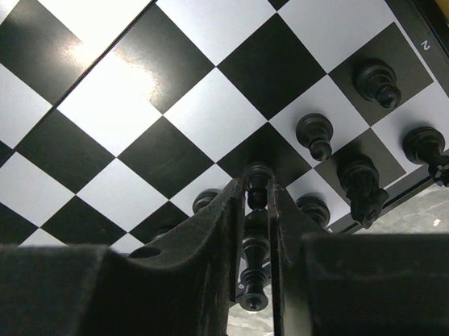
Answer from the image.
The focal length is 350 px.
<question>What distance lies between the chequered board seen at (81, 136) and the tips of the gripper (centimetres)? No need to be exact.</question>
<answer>Something like 8 centimetres.</answer>
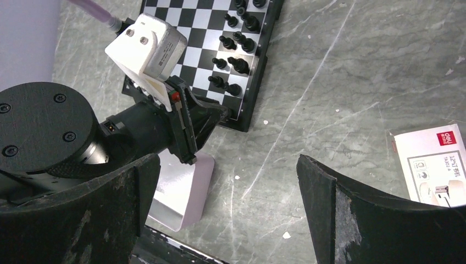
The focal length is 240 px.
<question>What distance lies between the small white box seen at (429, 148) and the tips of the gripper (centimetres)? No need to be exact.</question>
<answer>Something like 21 centimetres.</answer>
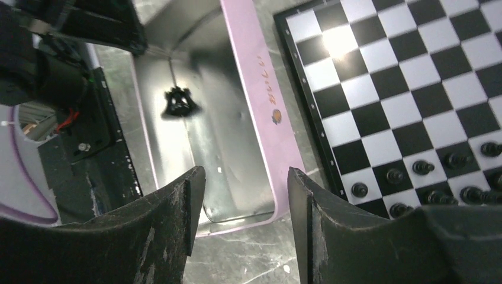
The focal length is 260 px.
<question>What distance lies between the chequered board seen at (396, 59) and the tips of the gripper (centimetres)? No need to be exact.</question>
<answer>Something like 23 centimetres.</answer>
